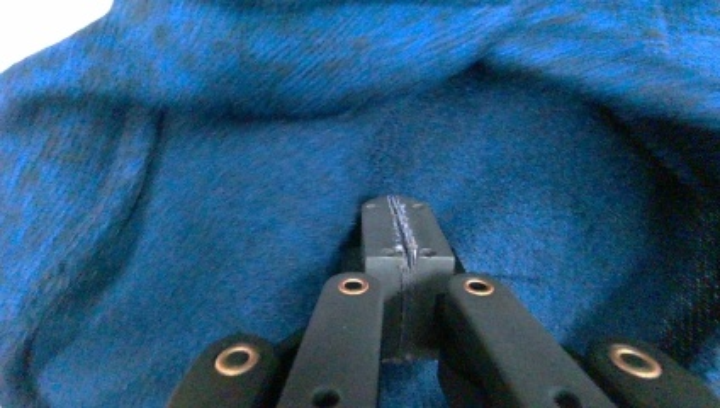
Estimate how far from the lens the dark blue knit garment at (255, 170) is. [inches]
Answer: 4.8
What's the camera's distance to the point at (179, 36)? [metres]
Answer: 0.111
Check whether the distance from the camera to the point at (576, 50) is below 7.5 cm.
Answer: nope
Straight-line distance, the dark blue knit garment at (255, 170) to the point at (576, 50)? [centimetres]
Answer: 10.0
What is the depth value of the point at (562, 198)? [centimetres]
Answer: 12.6
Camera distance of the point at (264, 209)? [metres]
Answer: 0.122
